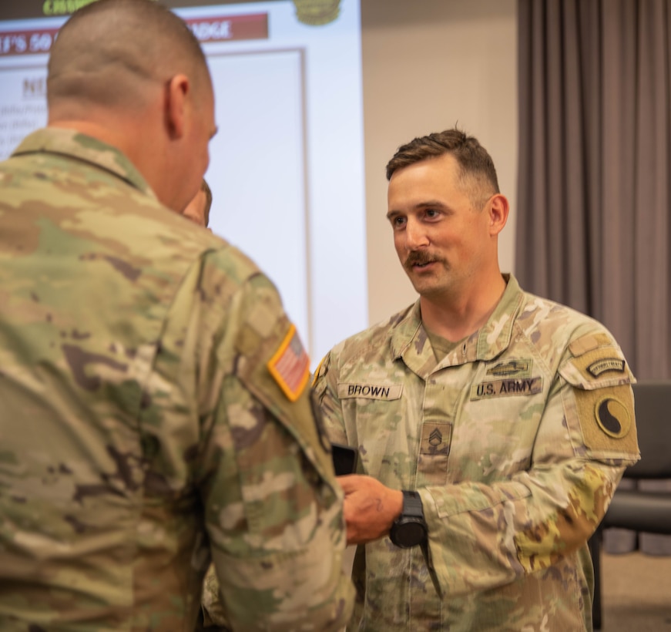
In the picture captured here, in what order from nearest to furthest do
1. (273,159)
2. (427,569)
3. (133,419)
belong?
1. (133,419)
2. (427,569)
3. (273,159)

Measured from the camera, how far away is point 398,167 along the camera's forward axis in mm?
1744

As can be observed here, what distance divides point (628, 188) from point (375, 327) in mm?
2738

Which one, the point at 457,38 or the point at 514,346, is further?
the point at 457,38

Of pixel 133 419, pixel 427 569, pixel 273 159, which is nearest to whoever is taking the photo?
pixel 133 419

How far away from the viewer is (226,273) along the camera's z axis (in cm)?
82

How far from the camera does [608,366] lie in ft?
4.71

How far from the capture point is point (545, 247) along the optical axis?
4.08 meters

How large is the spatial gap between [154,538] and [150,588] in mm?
57

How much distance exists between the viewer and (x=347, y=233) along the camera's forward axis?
393 centimetres

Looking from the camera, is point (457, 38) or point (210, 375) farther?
point (457, 38)

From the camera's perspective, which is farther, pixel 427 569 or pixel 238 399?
pixel 427 569

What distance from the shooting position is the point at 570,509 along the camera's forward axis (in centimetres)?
134

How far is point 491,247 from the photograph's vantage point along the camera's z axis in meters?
1.72

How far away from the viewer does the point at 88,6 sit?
975 millimetres

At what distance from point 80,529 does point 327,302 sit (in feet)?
10.2

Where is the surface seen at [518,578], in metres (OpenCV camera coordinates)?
(0.32, 0.46, 1.34)

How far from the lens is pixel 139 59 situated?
919 mm

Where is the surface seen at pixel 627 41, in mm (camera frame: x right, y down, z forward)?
(1504, -1415, 3939)

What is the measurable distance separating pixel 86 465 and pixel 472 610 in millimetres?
909

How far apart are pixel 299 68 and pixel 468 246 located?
2539mm

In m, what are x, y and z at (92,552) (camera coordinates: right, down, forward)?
(-0.25, 0.24, 0.78)

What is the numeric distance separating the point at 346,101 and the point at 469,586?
304 centimetres
